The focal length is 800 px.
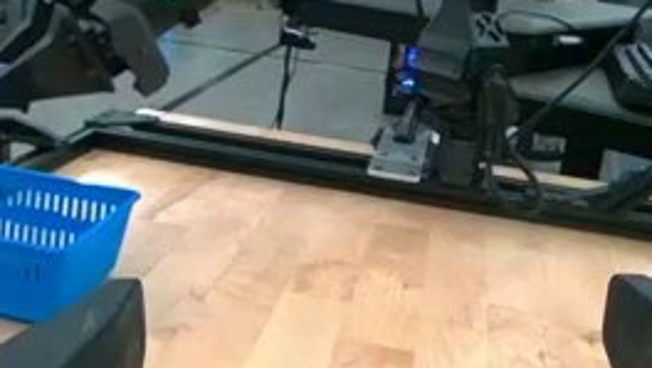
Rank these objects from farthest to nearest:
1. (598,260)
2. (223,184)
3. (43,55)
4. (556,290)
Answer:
(223,184) → (598,260) → (556,290) → (43,55)

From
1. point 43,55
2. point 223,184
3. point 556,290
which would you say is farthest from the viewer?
point 223,184

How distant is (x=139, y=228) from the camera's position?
2.051 ft

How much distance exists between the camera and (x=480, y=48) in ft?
2.347

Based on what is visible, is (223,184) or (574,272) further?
(223,184)

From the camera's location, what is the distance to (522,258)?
66.1cm

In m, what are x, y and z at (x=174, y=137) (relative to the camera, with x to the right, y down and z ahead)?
(-0.159, -0.049, 0.827)

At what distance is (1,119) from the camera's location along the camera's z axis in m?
0.721

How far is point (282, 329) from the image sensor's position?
502mm

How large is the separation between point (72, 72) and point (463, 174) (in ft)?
1.341

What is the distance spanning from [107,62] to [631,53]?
34.72 inches

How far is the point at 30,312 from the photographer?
1.510 feet

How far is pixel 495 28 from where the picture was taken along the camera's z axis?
0.728 meters

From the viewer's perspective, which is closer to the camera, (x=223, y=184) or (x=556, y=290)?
(x=556, y=290)

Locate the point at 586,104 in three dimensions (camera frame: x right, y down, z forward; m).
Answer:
(0.318, -0.097, 0.989)

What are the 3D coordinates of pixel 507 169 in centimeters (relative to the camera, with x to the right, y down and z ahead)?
(18.5, -1.6, 82.8)

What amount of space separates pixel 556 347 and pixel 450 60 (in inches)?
11.70

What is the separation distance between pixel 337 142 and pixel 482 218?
20.0cm

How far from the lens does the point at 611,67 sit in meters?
1.101

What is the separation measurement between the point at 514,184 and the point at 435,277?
0.779 feet

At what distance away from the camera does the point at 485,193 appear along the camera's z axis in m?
0.760

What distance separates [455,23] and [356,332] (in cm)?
33.2

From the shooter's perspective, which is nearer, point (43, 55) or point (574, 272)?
point (43, 55)
